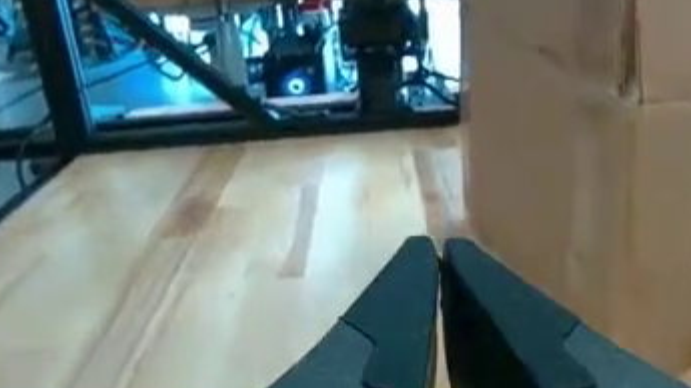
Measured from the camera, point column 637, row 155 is 9.5 inches away.
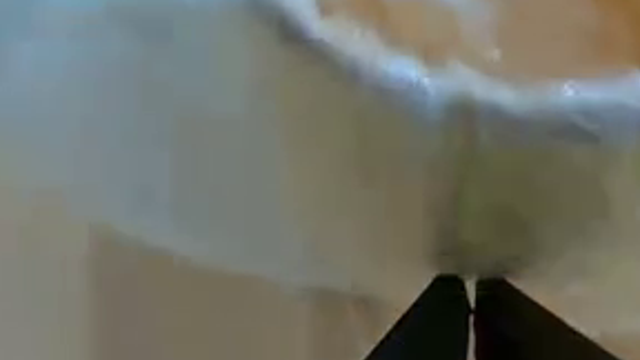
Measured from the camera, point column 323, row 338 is 5.9 inches away.
